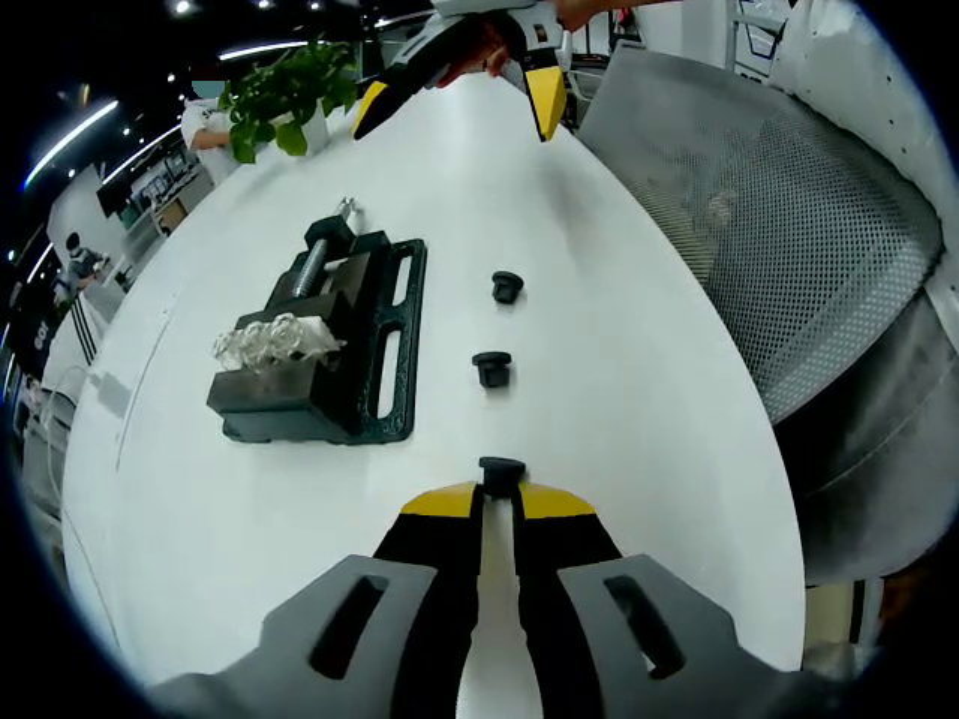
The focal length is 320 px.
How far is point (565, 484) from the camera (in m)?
0.122
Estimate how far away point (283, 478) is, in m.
0.133
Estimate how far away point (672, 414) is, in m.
0.134
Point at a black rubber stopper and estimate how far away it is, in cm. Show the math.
Pixel: (504, 472)
Opposite edges: (484, 477), (522, 477)
Apparent size = 522 - 484 = 38 px
Actual size ≈ 1.5 cm
Depth = focal length × actual size / apparent size = 320 × 1.5 / 38 = 12.6 cm
